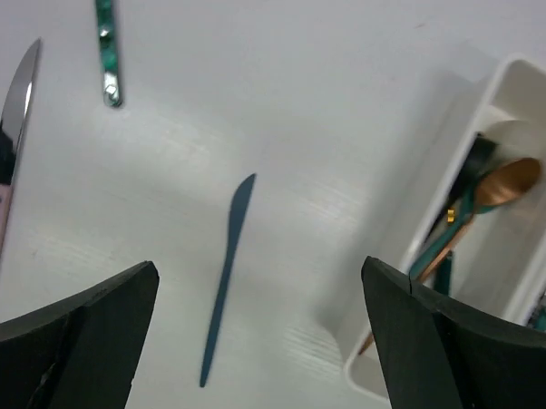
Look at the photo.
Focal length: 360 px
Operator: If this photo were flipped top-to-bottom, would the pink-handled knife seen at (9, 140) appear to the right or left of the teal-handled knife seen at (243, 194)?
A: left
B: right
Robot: A
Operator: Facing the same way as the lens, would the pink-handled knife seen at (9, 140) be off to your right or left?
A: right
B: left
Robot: B
